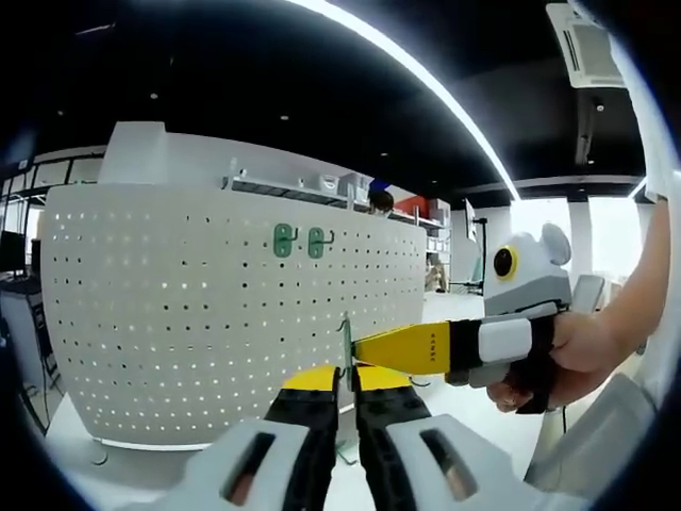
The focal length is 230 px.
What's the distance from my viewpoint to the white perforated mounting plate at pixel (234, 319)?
The camera's distance to the white perforated mounting plate at pixel (234, 319) comes out to 25.2 centimetres.

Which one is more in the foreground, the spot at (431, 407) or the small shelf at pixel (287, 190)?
From the camera's viewpoint, the closer of the spot at (431, 407) and the small shelf at pixel (287, 190) is the spot at (431, 407).

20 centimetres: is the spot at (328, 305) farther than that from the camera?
Yes

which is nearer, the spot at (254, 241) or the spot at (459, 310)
Of the spot at (254, 241) and the spot at (459, 310), the camera is closer to the spot at (254, 241).

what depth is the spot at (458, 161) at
The spot at (458, 161) sits 344.1 centimetres from the camera.

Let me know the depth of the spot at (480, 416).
The spot at (480, 416) appears at a camera distance of 29.4 centimetres.

